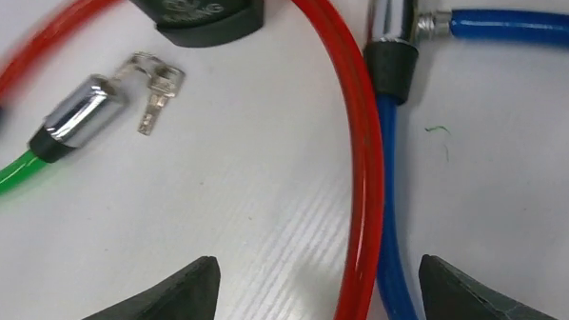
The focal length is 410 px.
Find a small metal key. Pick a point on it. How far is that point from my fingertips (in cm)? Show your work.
Where the fingertips would meet: at (318, 264), depth ≈ 15.0 cm
Small metal key: at (166, 77), depth ≈ 22.6 cm
Ahead = object depth − fingertip depth = 22.6 − 15.0 = 7.6 cm
Right of the fingertips ≈ -8.5 cm
Down from the fingertips ≈ -9.4 cm
Total distance = √(ahead² + right² + down²) = √(7.6² + (-8.5)² + (-9.4)²) = 14.8 cm
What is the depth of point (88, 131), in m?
0.23
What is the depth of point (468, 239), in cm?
17.3
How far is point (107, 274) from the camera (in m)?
0.22
